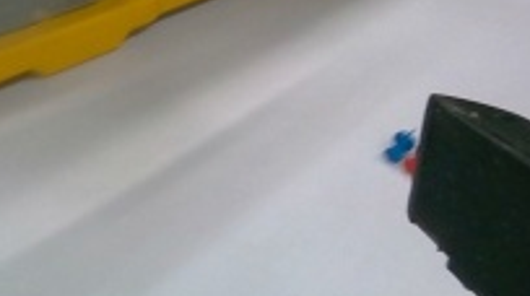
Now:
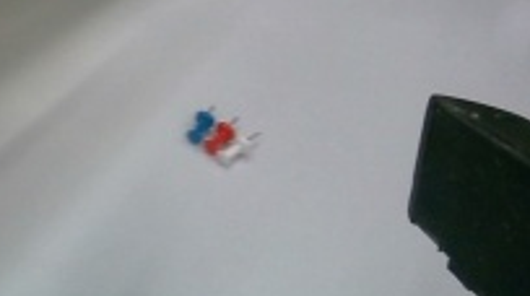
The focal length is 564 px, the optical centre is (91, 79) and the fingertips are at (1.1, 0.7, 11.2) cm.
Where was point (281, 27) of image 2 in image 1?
[488, 66]
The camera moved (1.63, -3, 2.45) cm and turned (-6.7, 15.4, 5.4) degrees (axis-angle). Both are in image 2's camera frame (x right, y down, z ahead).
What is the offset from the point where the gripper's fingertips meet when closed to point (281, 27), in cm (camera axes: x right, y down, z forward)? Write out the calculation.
In image 1: (488, 66)
Lens distortion: small
Without the rotation = (488, 66) rotated by (6.7, -15.4, -5.4) degrees = (291, -21)
Disparity in y = -21 − 27 = -48 px
Pixels from centre = -21 − 79 = -100 px
Depth = (focal length × move down − pixels from centre × move ahead) / disparity = (564 × (-3) − (-100) × 2.45) / (-48) = (-1692 − (-245)) / (-48) = -1447 / (-48) = 30.1 cm
Right of the camera = (x − centre x) × depth / focal length = (281 − 91) × 30.1 / 564 = 10.1 cm
Down from the camera = (y − centre y) × depth / focal length = (27 − 79) × 30.1 / 564 = -2.8 cm
From the fingertips = (right, down, depth) − fingertips = (10.1, -2.8, 30.1) − (1.1, 0.7, 11.2) = (9.0, -3.5, 18.9) cm
Between the fingers? no
